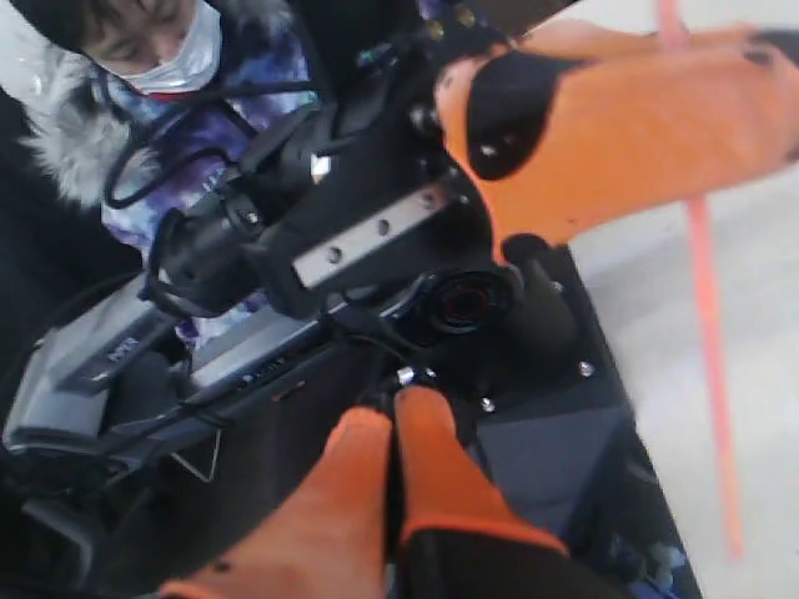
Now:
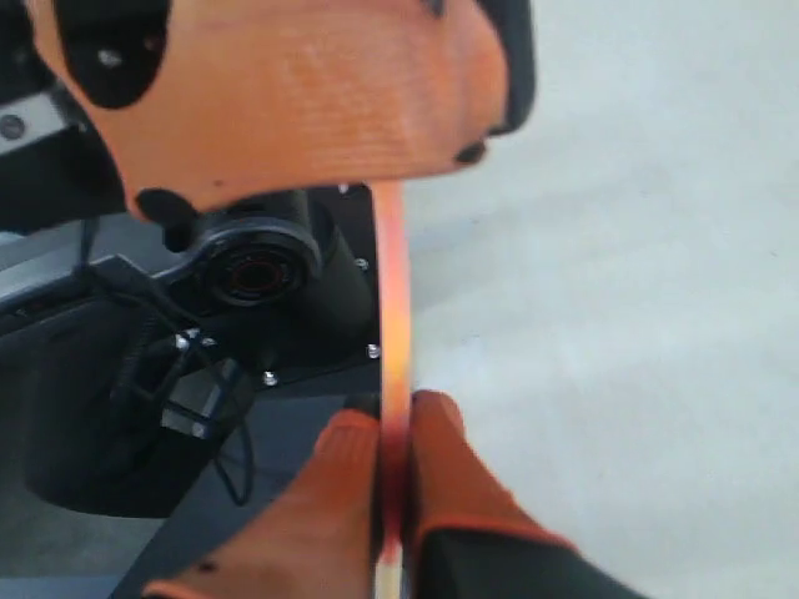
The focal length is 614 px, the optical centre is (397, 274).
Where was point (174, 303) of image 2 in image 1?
[400, 337]
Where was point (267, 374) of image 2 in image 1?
[485, 401]
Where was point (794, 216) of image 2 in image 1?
out of view
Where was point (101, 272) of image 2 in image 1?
[339, 318]
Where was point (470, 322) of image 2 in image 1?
[683, 332]
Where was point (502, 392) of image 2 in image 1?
[732, 399]
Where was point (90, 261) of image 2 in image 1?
[329, 310]
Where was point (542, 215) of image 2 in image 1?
[747, 212]
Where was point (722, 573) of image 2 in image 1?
out of view
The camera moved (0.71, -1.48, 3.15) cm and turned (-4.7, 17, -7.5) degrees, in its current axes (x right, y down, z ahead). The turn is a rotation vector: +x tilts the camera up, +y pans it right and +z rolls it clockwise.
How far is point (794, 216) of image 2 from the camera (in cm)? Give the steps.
Match in image 1: out of view, so can't triangulate
Estimated depth ≈ 42.2 cm
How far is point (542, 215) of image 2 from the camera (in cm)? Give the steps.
Match in image 1: (747, 212)
Lens distortion: small
Corrected for the turn = (747, 212) rotated by (4.7, -17, 7.5) degrees = (545, 201)
Parallax in y = 201 − 215 = -14 px
Pixels from centre = 201 − 274 = -73 px
Depth = (focal length × move down − pixels from centre × move ahead) ÷ parallax = (614 × (-1.48) − (-73) × 3.15) ÷ (-14) = (-908.72 − (-229.95)) ÷ (-14) = -678.77 ÷ (-14) = 48.5 cm
